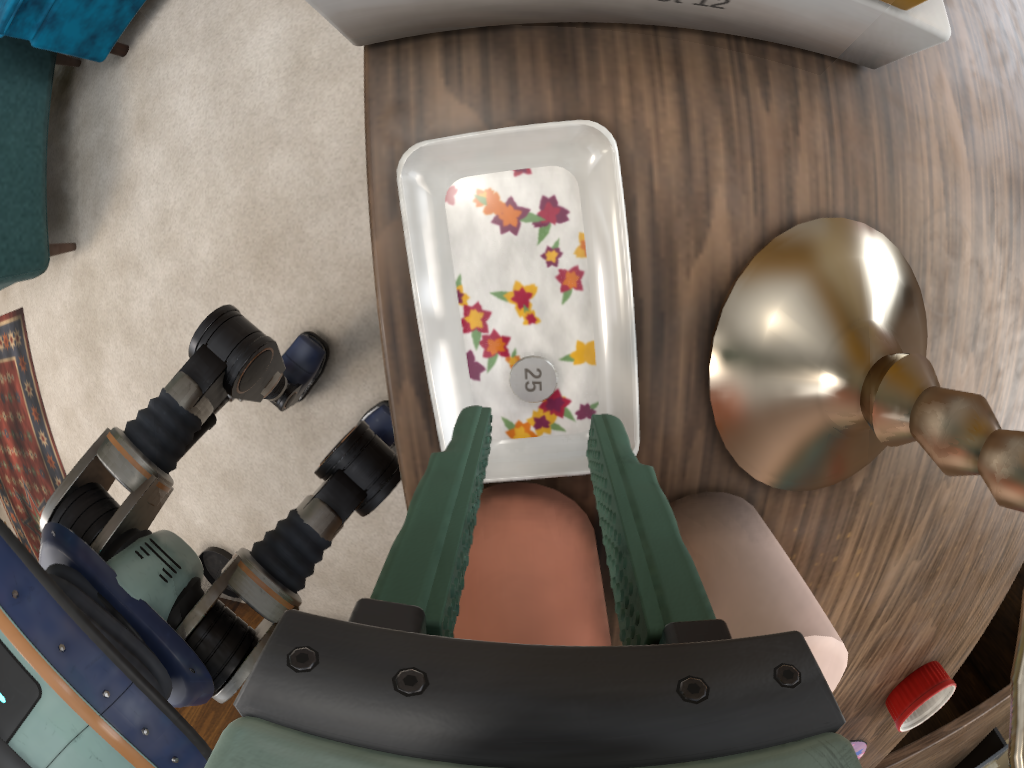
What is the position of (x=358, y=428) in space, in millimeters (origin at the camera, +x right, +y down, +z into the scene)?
(-225, 65, 641)

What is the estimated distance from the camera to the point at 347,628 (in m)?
0.056

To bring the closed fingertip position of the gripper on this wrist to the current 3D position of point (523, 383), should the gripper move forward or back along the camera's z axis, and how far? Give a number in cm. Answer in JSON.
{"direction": "forward", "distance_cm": 5.8}

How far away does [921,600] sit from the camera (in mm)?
273

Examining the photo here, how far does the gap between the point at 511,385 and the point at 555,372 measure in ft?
0.074

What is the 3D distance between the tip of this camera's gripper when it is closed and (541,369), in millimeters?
60

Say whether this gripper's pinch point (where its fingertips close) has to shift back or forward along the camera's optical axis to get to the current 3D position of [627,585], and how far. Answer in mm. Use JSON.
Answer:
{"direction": "back", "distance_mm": 81}

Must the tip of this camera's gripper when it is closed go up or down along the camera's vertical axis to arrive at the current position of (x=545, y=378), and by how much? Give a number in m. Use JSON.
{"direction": "up", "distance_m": 0.020}

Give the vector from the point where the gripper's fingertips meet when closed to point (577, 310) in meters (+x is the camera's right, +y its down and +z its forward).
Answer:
(0.021, -0.052, 0.047)

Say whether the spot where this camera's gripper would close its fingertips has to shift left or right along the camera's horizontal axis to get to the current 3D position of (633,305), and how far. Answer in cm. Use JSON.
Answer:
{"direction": "right", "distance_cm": 4.5}

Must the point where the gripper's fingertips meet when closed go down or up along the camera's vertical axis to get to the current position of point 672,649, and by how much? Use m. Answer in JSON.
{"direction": "down", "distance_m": 0.020}

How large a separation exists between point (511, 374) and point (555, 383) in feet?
0.072

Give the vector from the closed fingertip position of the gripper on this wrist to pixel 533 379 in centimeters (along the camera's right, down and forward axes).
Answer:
(0.0, -1.9, 5.7)

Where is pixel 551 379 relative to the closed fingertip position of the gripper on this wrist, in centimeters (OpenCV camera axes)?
(0.9, -1.9, 5.6)

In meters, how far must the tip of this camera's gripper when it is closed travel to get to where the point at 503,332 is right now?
0.069

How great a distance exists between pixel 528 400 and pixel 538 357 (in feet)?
0.074

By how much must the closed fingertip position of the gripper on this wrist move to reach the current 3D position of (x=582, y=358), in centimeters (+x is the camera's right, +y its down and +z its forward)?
(2.4, -3.0, 5.5)

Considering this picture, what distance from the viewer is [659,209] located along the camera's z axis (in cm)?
20.0

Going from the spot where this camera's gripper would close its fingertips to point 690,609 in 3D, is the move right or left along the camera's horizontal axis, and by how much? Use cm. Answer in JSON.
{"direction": "right", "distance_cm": 2.3}

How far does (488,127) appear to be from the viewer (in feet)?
0.634
